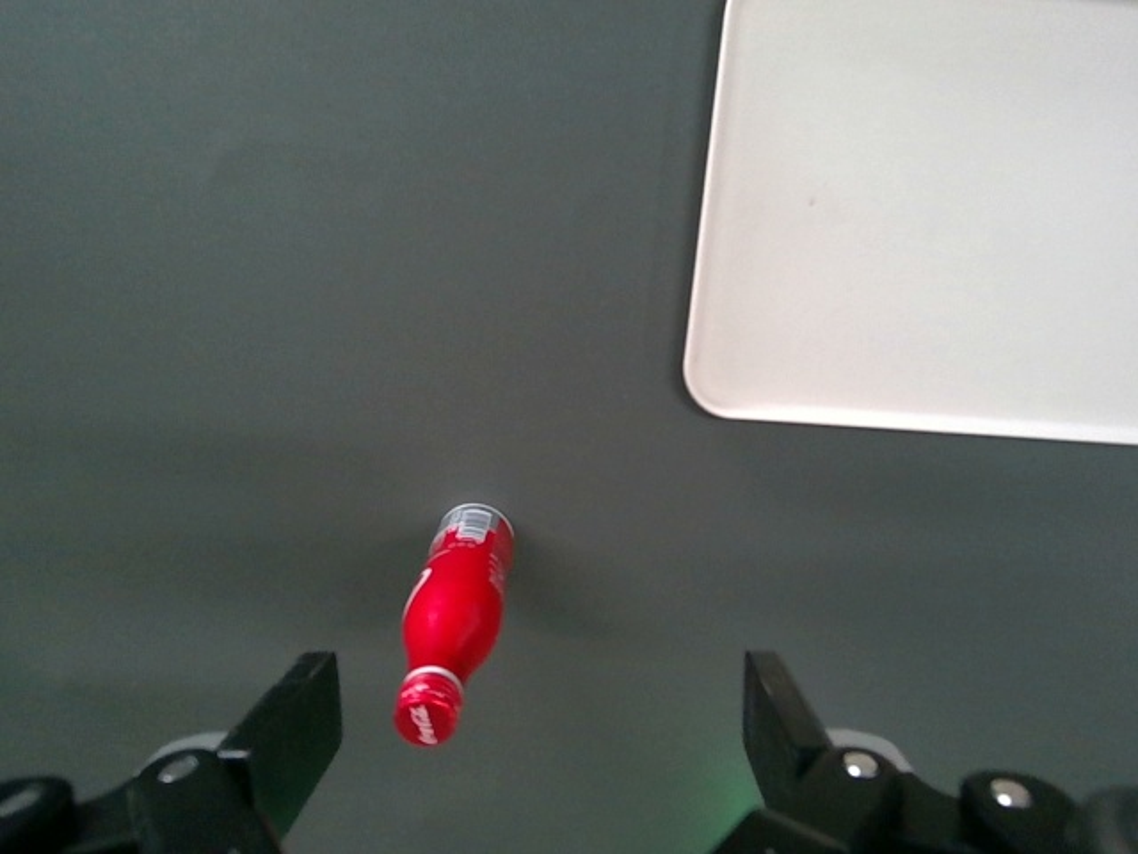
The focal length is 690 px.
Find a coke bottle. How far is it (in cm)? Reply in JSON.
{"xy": [456, 614], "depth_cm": 35.7}
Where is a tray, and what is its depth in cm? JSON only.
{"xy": [923, 214], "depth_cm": 41.5}
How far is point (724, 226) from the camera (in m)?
0.413
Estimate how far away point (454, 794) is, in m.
0.535
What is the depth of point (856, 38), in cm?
38.5
